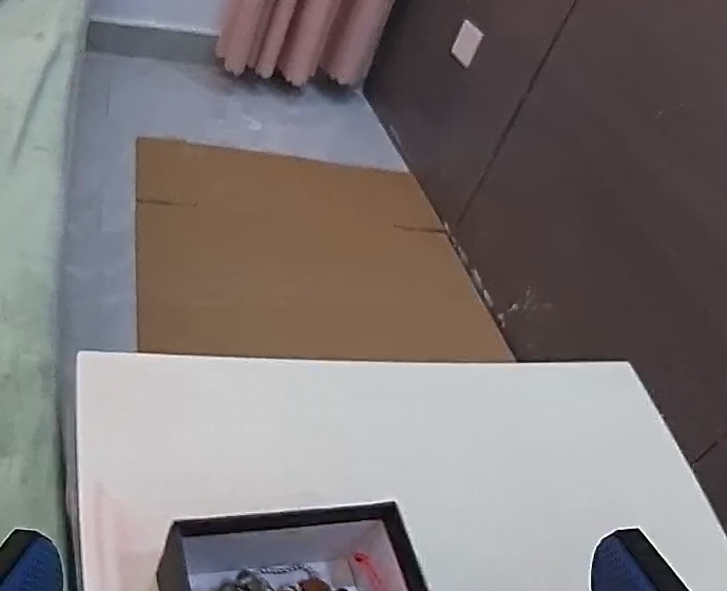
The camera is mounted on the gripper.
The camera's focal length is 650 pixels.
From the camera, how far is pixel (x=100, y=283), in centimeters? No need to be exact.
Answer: 101 cm
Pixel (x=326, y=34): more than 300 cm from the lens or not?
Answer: no
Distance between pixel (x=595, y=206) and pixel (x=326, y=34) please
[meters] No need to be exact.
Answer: 0.93 m
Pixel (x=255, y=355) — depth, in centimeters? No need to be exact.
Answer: 101 cm
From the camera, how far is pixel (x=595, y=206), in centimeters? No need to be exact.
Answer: 106 cm
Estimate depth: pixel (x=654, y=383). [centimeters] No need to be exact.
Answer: 91 cm
